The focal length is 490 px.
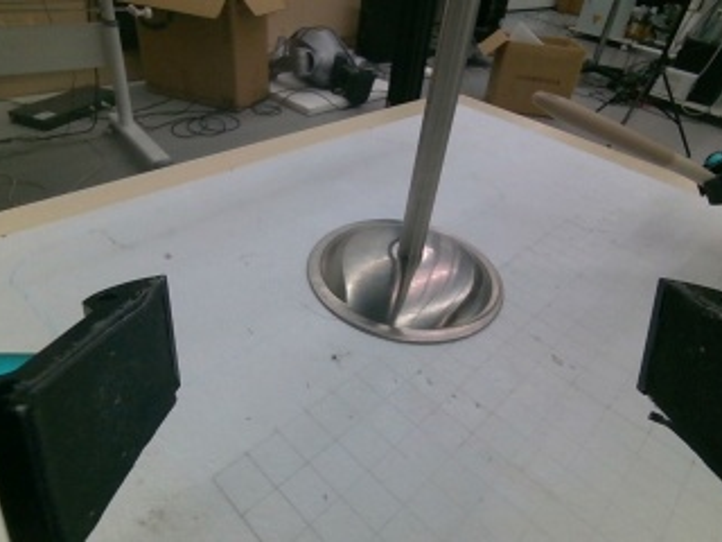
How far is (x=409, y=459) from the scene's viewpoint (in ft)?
0.831

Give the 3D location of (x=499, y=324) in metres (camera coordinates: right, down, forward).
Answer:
(0.098, 0.038, 0.347)

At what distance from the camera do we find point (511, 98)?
8.912ft

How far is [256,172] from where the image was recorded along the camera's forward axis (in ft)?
1.595

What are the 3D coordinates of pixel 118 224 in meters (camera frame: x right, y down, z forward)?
(-0.194, -0.037, 0.390)

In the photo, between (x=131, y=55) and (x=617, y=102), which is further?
(x=617, y=102)

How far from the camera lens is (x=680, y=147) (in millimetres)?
2567

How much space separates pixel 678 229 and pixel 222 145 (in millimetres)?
1771

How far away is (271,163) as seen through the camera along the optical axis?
0.505 meters

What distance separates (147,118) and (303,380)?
7.002ft

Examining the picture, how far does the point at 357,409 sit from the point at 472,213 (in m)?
0.261

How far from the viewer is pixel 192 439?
0.812 feet

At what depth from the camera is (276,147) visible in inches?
21.32

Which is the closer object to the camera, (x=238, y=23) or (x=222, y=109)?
(x=238, y=23)

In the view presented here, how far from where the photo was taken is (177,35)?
6.983 feet

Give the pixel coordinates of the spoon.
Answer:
[603, 123]

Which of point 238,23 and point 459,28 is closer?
point 459,28

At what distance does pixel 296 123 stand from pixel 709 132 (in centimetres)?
242.0
